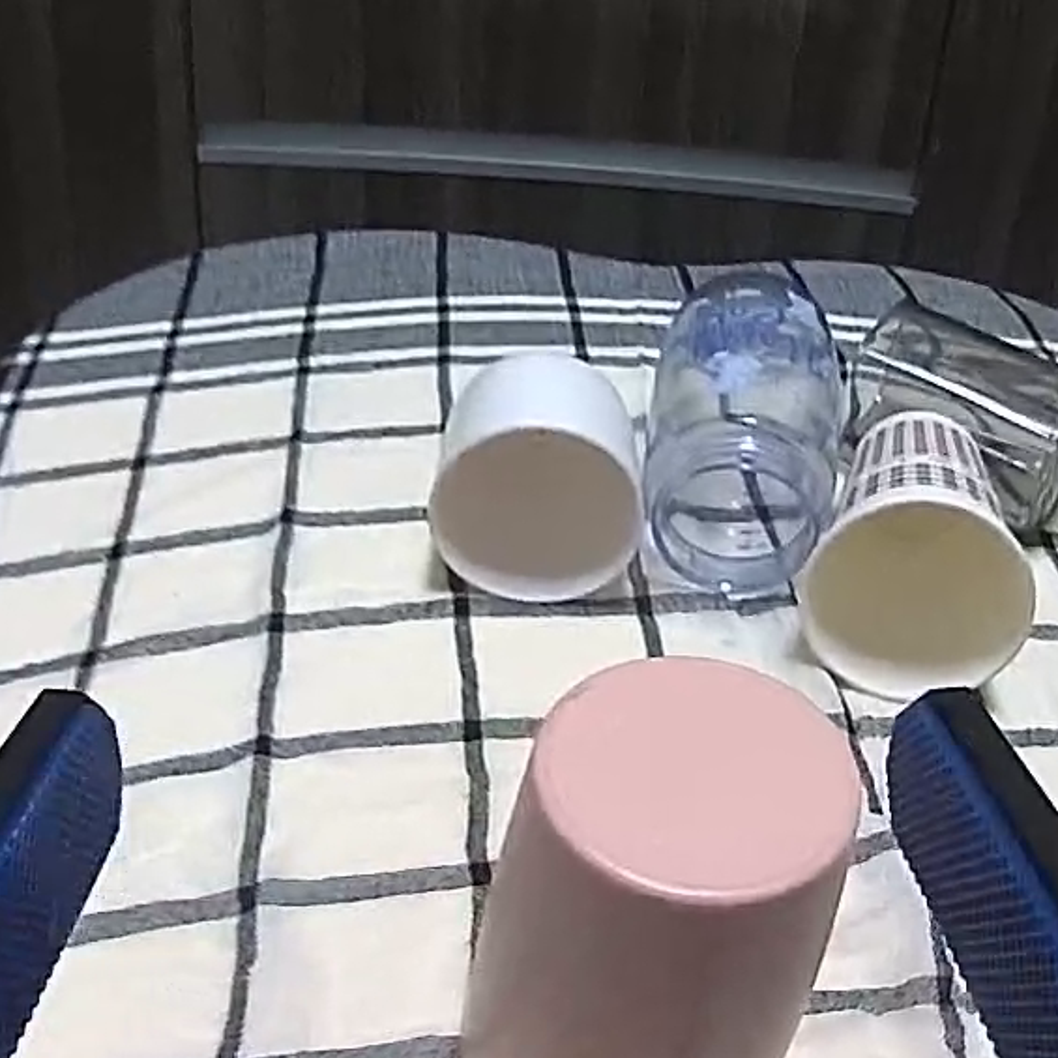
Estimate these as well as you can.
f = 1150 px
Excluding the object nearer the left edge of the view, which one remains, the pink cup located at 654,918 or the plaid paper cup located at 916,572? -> The plaid paper cup
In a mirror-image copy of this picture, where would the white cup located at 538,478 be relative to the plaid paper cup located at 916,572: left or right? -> Right
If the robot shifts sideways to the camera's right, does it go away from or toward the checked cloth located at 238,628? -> Away from
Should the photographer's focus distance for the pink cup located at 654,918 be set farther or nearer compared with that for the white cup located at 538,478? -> Nearer
